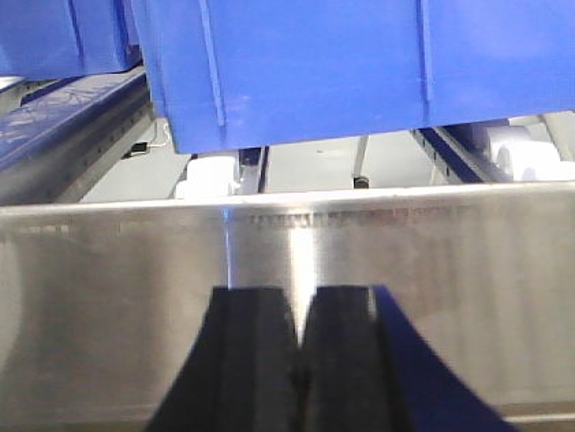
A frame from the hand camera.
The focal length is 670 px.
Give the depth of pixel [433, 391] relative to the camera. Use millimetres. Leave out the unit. 88
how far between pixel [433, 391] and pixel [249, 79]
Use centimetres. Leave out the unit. 24.8
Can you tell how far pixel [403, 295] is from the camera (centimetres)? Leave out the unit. 21.3
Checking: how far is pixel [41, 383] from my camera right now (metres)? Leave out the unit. 0.218
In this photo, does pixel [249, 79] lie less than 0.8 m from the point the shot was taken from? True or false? true
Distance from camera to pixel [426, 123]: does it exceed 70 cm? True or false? false
